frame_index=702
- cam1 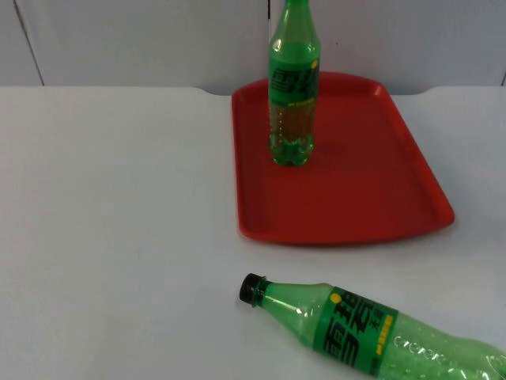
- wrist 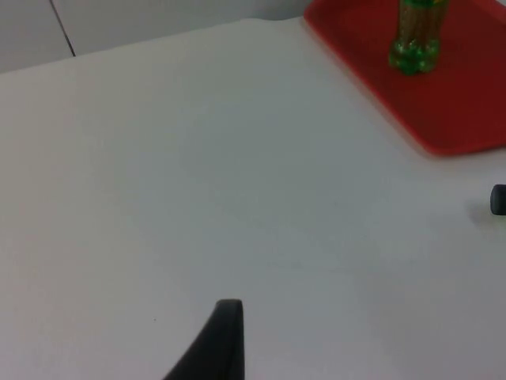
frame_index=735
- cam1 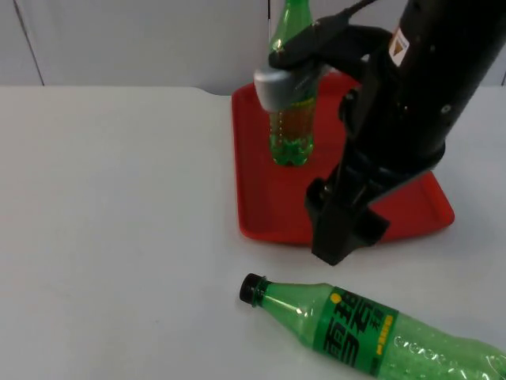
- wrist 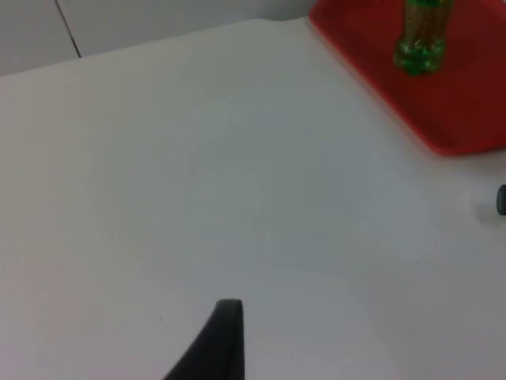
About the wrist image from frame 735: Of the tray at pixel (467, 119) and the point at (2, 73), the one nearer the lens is the tray at pixel (467, 119).
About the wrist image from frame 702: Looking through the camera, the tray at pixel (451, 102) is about 58.6 centimeters away.
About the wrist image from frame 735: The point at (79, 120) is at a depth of 63.0 centimeters.
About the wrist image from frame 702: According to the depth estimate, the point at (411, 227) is 47.8 centimeters from the camera.
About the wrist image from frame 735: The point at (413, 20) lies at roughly 57.6 centimeters from the camera.
